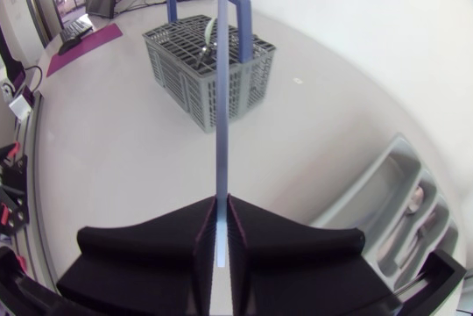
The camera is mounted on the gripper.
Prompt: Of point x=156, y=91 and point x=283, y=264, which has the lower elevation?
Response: It's point x=156, y=91.

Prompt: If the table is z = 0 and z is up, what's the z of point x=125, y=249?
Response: Its height is 22.4 cm.

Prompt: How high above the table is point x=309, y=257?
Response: Its height is 22.0 cm.

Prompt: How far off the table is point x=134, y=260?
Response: Its height is 22.0 cm.

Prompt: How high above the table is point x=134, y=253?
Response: It's 22.3 cm up.

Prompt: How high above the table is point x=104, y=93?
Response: It's 0.0 cm up.

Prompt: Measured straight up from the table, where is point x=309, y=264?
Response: It's 21.7 cm up.

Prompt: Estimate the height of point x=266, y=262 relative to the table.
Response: Its height is 22.0 cm.

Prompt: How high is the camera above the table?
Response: The camera is at 26.8 cm.

